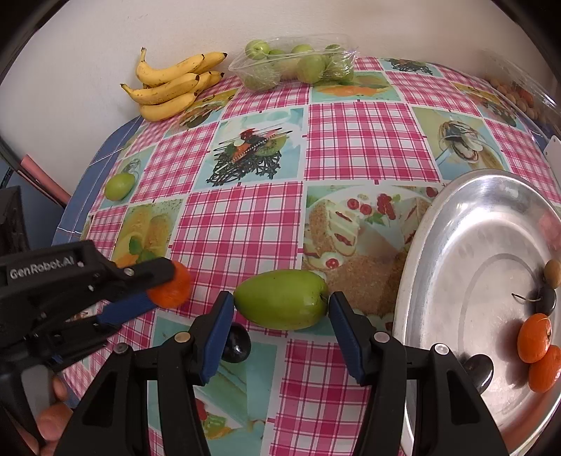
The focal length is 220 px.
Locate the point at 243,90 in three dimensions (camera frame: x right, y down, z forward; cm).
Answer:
(-6.1, -25.2, 29.2)

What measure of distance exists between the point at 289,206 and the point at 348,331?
0.110 metres

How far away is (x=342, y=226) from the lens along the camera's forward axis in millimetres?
149

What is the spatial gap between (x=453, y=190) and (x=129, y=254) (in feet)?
1.002

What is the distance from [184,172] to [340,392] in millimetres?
262

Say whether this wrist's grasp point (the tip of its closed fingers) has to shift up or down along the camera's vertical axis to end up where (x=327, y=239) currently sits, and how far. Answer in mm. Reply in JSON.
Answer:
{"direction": "up", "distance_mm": 38}

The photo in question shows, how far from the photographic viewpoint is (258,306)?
0.111m

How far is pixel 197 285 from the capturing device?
0.163 m

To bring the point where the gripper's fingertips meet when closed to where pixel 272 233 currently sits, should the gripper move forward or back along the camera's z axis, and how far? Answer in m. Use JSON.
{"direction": "forward", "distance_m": 0.034}

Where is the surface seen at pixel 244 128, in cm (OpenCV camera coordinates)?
(-4.2, -13.4, 23.0)

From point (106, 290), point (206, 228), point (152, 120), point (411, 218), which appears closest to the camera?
point (106, 290)

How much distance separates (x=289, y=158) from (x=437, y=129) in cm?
16.7

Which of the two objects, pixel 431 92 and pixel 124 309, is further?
pixel 431 92

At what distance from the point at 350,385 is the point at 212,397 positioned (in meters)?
0.096

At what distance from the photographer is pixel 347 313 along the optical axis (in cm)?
9.0

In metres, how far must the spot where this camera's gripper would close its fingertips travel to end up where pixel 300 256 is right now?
0.036

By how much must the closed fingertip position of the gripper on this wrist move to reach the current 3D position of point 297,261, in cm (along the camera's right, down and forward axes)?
(1.1, -2.2, 1.9)

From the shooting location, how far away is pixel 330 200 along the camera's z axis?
16.0 cm

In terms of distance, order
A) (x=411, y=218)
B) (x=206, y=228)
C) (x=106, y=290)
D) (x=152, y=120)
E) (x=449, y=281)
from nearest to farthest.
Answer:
(x=106, y=290)
(x=449, y=281)
(x=411, y=218)
(x=206, y=228)
(x=152, y=120)

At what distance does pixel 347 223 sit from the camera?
14.9 centimetres

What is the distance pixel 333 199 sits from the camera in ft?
0.523

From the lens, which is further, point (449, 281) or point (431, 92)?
point (431, 92)

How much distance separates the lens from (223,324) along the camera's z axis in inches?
3.60

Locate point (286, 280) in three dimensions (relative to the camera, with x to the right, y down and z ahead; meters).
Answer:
(0.004, 0.021, 0.114)

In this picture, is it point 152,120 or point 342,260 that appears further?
point 152,120

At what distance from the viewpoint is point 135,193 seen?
9.88 inches

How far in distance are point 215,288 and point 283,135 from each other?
164mm
